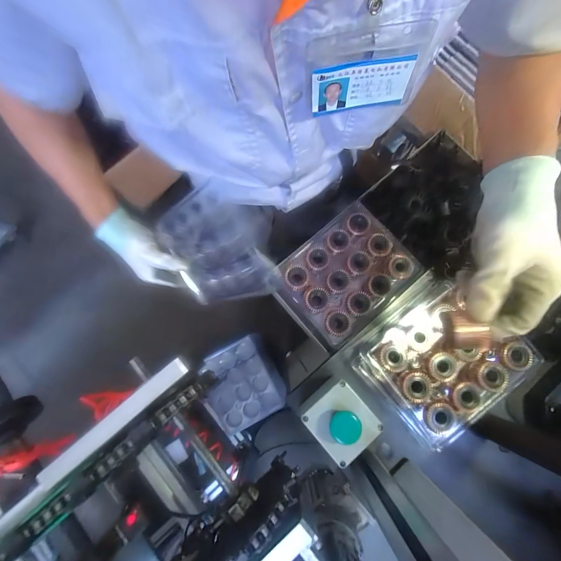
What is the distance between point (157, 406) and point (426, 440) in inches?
14.27

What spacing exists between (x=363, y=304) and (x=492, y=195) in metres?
0.227

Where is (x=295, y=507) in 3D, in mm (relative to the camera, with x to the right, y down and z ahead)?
(20, 301, 401)

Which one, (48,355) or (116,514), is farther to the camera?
(48,355)

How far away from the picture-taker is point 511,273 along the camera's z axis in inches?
9.91

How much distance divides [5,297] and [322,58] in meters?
1.551

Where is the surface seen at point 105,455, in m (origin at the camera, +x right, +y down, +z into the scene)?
(-0.224, 0.223, 0.387)

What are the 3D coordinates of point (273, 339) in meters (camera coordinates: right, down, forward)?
(-0.037, 0.290, 1.495)

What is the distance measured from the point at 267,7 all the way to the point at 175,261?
33.8 cm

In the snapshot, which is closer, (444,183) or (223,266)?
(223,266)

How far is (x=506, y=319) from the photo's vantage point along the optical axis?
0.856 ft

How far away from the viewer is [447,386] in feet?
1.310

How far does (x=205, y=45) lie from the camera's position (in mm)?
223

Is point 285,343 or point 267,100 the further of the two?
point 285,343

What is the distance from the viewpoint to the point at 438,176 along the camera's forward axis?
0.525 meters

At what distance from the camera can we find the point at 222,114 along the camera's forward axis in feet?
1.010

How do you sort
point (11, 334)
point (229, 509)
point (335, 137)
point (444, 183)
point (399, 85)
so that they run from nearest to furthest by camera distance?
point (399, 85), point (335, 137), point (229, 509), point (444, 183), point (11, 334)

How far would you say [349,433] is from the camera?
36.4cm

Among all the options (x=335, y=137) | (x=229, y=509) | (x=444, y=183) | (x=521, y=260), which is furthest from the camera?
(x=444, y=183)

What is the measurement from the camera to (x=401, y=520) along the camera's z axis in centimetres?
27.6

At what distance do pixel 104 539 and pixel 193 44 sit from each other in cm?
74.6

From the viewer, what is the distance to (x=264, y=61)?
0.823 ft

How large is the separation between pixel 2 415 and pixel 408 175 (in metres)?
0.728
